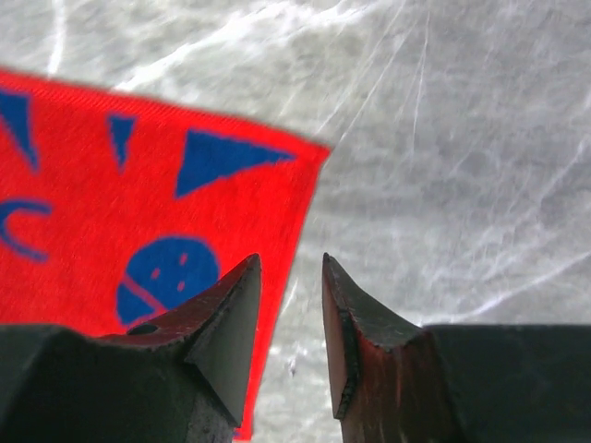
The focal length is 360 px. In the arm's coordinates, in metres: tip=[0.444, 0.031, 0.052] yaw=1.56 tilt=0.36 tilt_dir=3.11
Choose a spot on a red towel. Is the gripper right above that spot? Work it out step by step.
Red towel: pixel (134, 198)
Spot straight below the gripper: (292, 218)
Gap right in the picture ≈ -0.077 m
Gap up in the picture ≈ 0.012 m
Picture right, in the arm's axes = (cos(yaw), sin(yaw)) = (cos(1.56), sin(1.56)) = (0.011, 1.000)
Picture up, in the arm's axes = (-sin(yaw), cos(yaw)) = (-1.000, 0.011)
Move = gap right × picture right + gap up × picture up = -0.077 × (0.011, 1.000) + 0.012 × (-1.000, 0.011) = (-0.013, -0.077) m
New position = tip + move = (0.444, 0.031) + (-0.013, -0.077) = (0.431, -0.046) m
Length of the move = √((-0.013)² + (-0.077)²) = 0.078 m
Lined up (within 0.02 m)? 0.078 ≥ 0.02, so no
